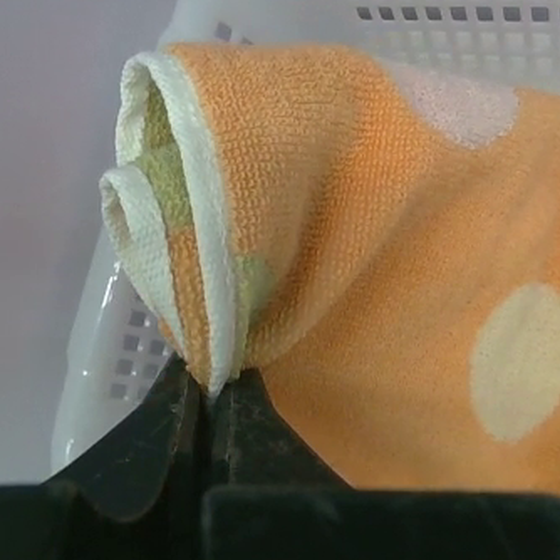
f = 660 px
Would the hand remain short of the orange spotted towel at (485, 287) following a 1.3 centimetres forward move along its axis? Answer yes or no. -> Yes.
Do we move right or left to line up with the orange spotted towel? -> right
